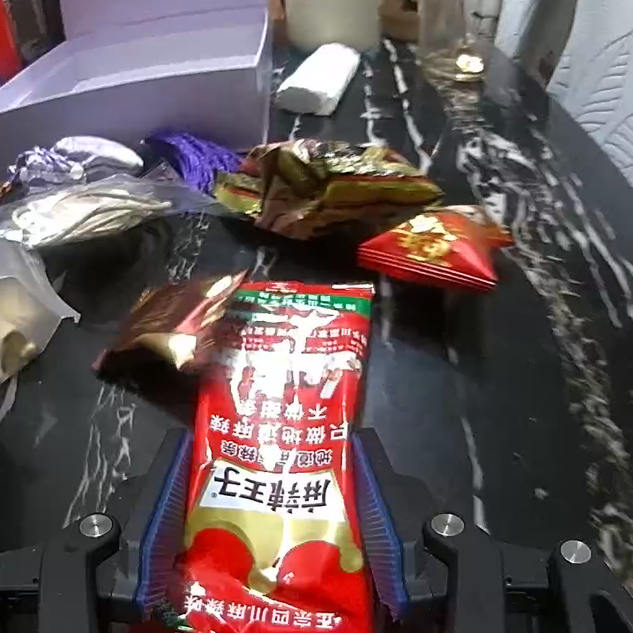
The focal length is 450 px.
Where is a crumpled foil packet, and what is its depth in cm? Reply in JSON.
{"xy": [332, 183], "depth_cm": 16.7}
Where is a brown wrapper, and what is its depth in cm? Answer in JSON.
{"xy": [173, 328], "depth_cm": 13.8}
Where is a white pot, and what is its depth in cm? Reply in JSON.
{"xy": [332, 3], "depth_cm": 33.7}
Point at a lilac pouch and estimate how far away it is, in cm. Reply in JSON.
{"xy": [86, 162], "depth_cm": 21.6}
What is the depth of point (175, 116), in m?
0.24
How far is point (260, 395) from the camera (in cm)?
12.1
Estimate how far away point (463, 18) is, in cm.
30.1
